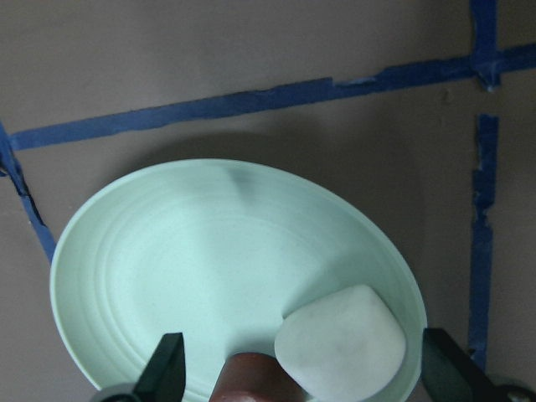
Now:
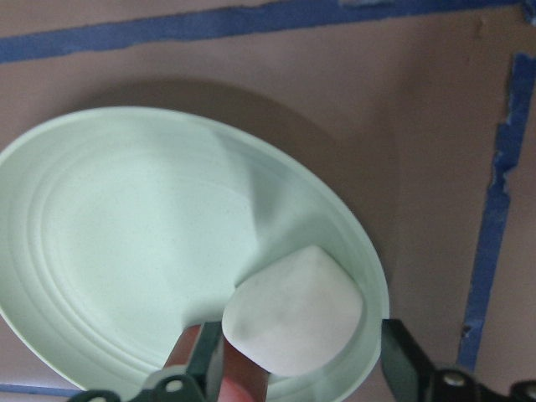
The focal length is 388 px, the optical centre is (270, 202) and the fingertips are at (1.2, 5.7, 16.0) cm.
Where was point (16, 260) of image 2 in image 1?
[84, 306]
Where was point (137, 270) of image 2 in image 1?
[189, 304]
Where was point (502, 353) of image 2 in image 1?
[506, 372]
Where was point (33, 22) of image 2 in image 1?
[88, 110]
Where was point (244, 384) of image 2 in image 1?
out of view
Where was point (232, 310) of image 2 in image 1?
[286, 339]
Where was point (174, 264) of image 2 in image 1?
[222, 296]
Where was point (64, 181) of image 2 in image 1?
[125, 231]
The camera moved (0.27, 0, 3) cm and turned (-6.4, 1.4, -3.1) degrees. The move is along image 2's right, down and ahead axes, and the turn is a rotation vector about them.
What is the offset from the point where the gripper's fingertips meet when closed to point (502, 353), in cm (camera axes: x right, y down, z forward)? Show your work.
Match in image 1: (506, 372)
Lens distortion: small
With the camera's turn undone = (506, 372) rotated by (6.4, -1.4, 3.1) degrees = (476, 332)
Shift in x = 476 - 502 = -26 px
Pixels from centre = 476 - 270 = 206 px
Depth = (focal length * move right - pixels from centre * move ahead) / shift = (388 * 0.27 - 206 * 3) / (-26) = (104.76 - 618) / (-26) = -513.24 / (-26) = 19.7 cm
Right of the camera = (x - centre x) * depth / focal length = (502 - 270) * 19.7 / 388 = 11.8 cm
Down from the camera = (y - centre y) * depth / focal length = (353 - 202) * 19.7 / 388 = 7.7 cm
From the fingertips = (right, down, depth) - fingertips = (11.8, 7.7, 19.7) - (1.2, 5.7, 16.0) = (10.6, 2.0, 3.7) cm
Between the fingers? no
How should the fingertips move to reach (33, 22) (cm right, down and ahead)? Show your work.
Match in image 1: (88, 110)
Lens distortion: small
With the camera's turn undone = (88, 110) rotated by (6.4, -1.4, 3.1) degrees = (76, 51)
Shift in x = 76 - 33 = 43 px
Pixels from centre = 76 - 270 = -194 px
Depth = (focal length * move right - pixels from centre * move ahead) / shift = (388 * 0.27 - (-194) * 3) / 43 = (104.76 - (-582)) / 43 = 686.76 / 43 = 16.0 cm
Right of the camera = (x - centre x) * depth / focal length = (33 - 270) * 16.0 / 388 = -9.8 cm
Down from the camera = (y - centre y) * depth / focal length = (22 - 202) * 16.0 / 388 = -7.4 cm
From the fingertips = (right, down, depth) - fingertips = (-9.8, -7.4, 16.0) - (1.2, 5.7, 16.0) = (-11.0, -13.1, 0.0) cm
Between the fingers? no
